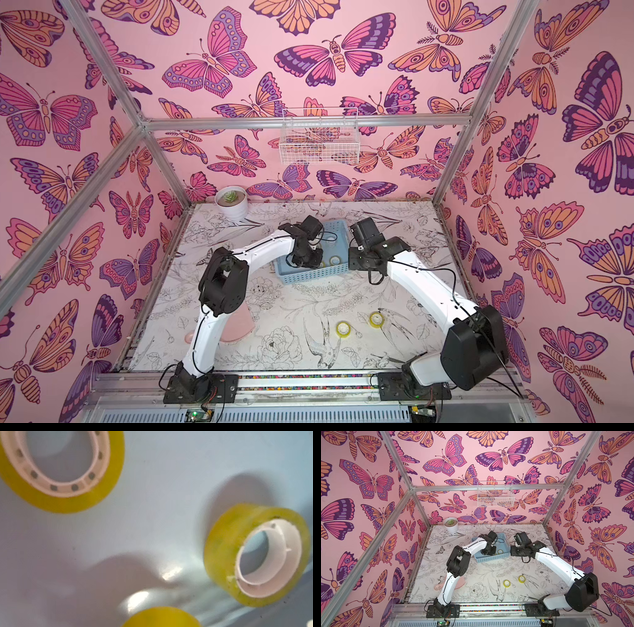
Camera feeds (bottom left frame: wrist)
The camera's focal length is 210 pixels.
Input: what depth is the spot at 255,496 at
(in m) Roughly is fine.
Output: Approximately 0.11 meters.
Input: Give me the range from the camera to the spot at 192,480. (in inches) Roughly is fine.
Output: About 4 inches from the camera.
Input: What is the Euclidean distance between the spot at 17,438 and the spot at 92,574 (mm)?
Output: 58 millimeters or so.
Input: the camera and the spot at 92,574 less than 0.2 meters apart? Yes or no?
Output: Yes.
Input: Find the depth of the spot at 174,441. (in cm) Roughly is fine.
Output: Estimated at 9 centimeters.
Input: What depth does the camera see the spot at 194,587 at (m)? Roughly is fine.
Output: Close to 0.11 meters.
